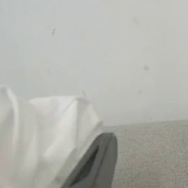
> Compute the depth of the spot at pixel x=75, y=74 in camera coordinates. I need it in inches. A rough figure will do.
about 25 inches
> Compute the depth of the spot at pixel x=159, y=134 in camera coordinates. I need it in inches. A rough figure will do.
about 18 inches
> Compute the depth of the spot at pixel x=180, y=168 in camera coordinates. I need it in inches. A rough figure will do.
about 14 inches
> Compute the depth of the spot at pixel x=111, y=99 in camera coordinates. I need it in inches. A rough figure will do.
about 25 inches
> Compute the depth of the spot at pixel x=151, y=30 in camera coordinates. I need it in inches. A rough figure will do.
about 22 inches
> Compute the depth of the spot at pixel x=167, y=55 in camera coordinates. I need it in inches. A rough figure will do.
about 23 inches
